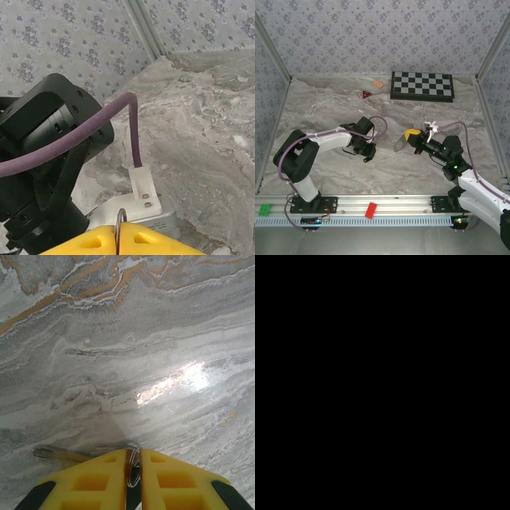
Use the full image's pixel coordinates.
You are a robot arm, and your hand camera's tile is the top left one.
Of the two, the spot at pixel (2, 61) and the spot at pixel (35, 143), the farther is the spot at pixel (2, 61).
Along the camera's viewing axis, the spot at pixel (239, 248) is 33 cm out.
The segment joining the spot at pixel (104, 193) and the spot at pixel (37, 213) has a length of 26 cm.
The photo places the spot at pixel (104, 193) at a depth of 50 cm.
Between the spot at pixel (37, 213) and the spot at pixel (119, 91), the one closer to the camera is the spot at pixel (37, 213).
